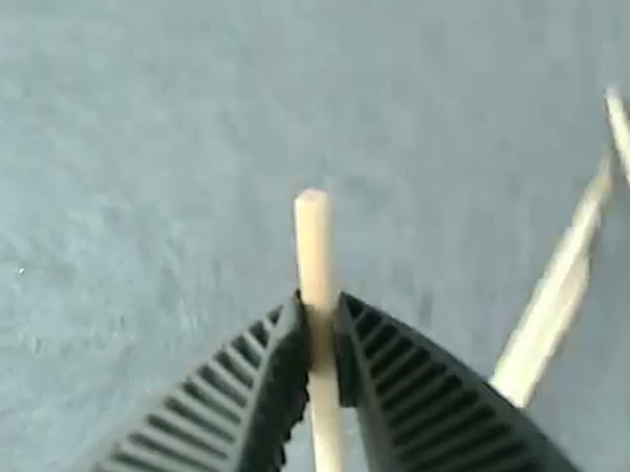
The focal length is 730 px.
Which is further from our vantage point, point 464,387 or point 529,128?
point 529,128

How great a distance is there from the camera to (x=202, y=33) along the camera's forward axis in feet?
1.14

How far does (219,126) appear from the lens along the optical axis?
1.107 feet

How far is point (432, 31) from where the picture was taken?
1.039ft

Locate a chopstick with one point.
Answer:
(313,237)

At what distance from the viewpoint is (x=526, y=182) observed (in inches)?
11.33

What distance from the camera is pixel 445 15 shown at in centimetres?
31.5

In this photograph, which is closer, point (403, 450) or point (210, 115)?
point (403, 450)

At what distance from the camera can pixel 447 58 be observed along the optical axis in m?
0.31

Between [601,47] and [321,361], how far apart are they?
0.21m

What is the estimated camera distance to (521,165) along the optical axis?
29.0 cm

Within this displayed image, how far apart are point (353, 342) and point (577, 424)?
0.18 metres

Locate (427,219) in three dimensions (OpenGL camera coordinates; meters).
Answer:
(0.046, 0.007, -0.300)

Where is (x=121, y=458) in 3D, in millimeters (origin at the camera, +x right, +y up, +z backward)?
(-24, -27, -94)

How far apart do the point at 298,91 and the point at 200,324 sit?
11.2 cm

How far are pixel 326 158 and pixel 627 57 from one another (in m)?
0.13

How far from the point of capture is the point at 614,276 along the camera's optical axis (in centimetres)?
26.8
